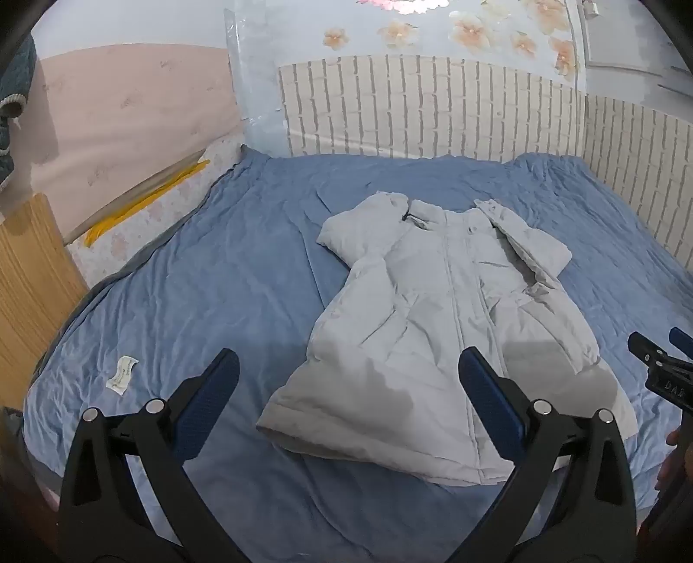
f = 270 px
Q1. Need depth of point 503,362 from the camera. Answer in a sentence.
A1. Point 503,362 sits 32.7 cm from the camera.

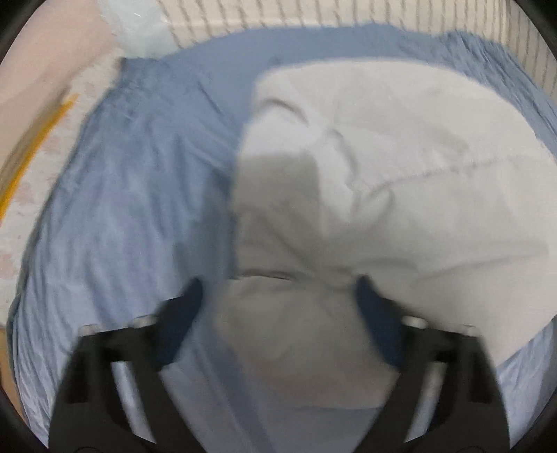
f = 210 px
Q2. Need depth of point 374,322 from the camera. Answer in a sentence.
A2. Point 374,322 sits 7.0 cm from the camera.

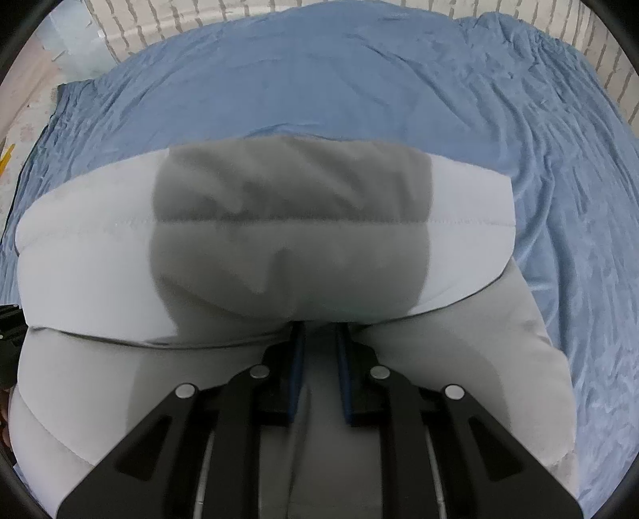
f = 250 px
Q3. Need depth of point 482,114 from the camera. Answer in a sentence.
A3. Point 482,114 sits 21.3 cm from the camera.

